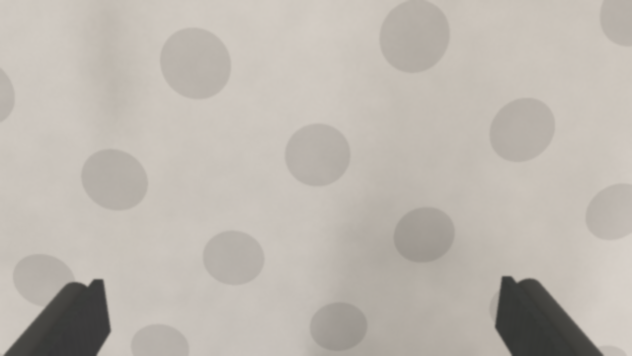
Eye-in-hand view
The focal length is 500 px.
> Gripper-to-point at [115, 18] alignment offset, please. (in inches)
left: 1.6 inches, then up: 2.5 inches
> Please find the distance between the point at [182, 321] and the gripper's fingertips. (in inches)
1.6 inches
> What direction, left or right, puts the gripper in line with the point at [46, 10]?
left
> vertical offset, wrist-cam image, gripper line to the point at [46, 10]
(in inches)
up: 2.5 inches
